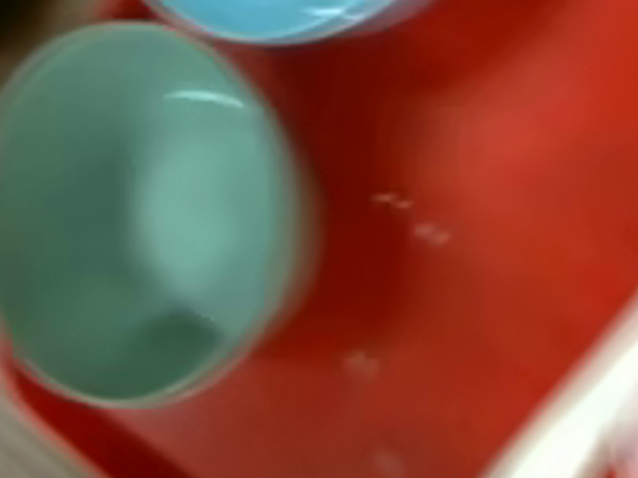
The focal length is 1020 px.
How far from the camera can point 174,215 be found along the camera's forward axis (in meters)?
0.365

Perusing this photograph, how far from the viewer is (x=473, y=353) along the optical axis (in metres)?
0.318

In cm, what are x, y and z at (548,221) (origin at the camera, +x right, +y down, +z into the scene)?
(7.0, -0.6, 30.7)

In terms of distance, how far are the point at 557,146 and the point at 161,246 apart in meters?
0.145

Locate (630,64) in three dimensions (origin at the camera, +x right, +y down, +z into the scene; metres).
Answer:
(0.092, -0.052, 0.295)

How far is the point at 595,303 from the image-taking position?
0.301 metres

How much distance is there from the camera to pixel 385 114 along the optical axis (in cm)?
33.0

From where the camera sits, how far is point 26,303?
35.4 centimetres

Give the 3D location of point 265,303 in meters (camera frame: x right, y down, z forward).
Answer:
(-0.017, 0.020, 0.333)

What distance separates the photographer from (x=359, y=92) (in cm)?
33.4

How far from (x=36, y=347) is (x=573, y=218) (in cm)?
17.9

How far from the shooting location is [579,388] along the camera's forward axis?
0.299 metres

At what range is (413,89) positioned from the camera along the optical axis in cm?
32.5

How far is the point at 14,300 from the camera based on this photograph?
350 mm

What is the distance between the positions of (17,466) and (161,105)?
151 mm
